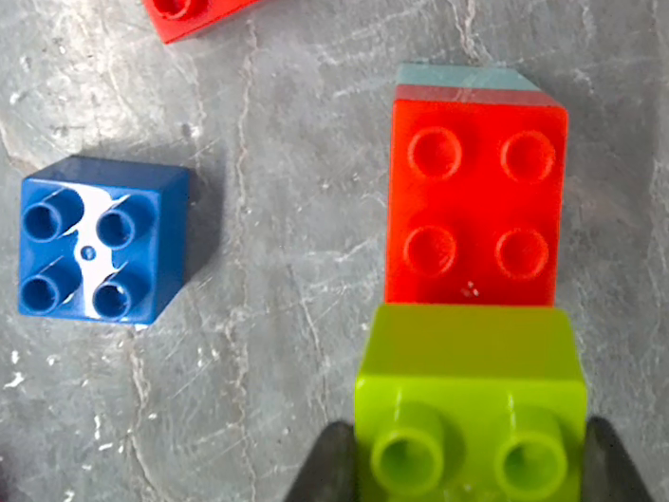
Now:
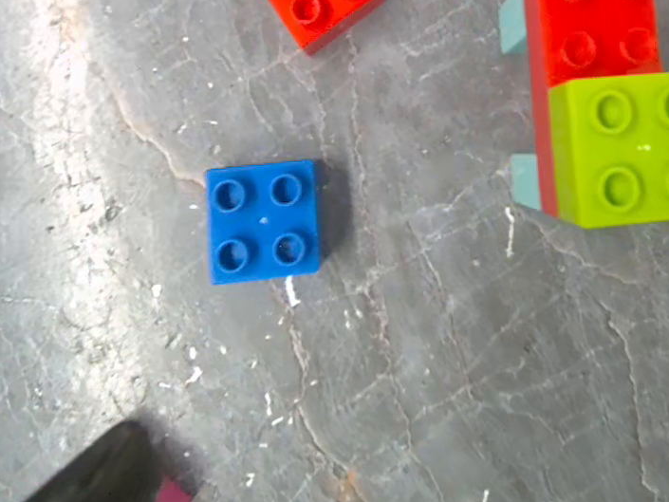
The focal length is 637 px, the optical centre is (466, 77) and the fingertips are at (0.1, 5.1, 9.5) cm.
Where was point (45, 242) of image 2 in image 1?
out of view
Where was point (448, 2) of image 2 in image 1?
[388, 2]
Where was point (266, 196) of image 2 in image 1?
[89, 232]
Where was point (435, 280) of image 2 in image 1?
[311, 336]
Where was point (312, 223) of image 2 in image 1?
[150, 265]
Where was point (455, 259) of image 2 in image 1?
[340, 318]
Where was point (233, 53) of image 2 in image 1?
[97, 14]
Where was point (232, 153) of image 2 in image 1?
[80, 141]
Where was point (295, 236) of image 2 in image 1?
[121, 284]
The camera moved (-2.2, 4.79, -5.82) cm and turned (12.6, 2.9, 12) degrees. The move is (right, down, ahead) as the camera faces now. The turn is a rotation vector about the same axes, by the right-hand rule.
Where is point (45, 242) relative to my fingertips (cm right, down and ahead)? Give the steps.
Same point in image 1: out of view, so can't triangulate
Depth by eye ≈ 19.9 cm
Right of the camera ≈ -13.2 cm
Down from the camera ≈ 4.8 cm
From the fingertips = (right, down, depth) - fingertips = (-13.2, 4.8, 19.9) - (0.1, 5.1, 9.5) = (-13.3, -0.3, 10.4) cm
Between the fingers? no
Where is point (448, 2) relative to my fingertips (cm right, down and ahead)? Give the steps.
Same point in image 1: (388, 2)
Lens distortion: small
Corrected for the turn = (388, 2) rotated by (-12.6, -2.9, -12) degrees = (356, 163)
Parallax in y = 163 - 2 = 161 px
Pixels from centre = 163 - 77 = 86 px
Depth = (focal length × move down - pixels from centre × move ahead) / parallax = (637 × 4.79 - 86 × (-5.82)) / 161 = (3051.23 - (-500.52)) / 161 = 3551.75 / 161 = 22.1 cm
Right of the camera ≈ -0.6 cm
Down from the camera ≈ -2.4 cm
From the fingertips = (right, down, depth) - fingertips = (-0.6, -2.4, 22.1) - (0.1, 5.1, 9.5) = (-0.7, -7.5, 12.6) cm
Between the fingers? no
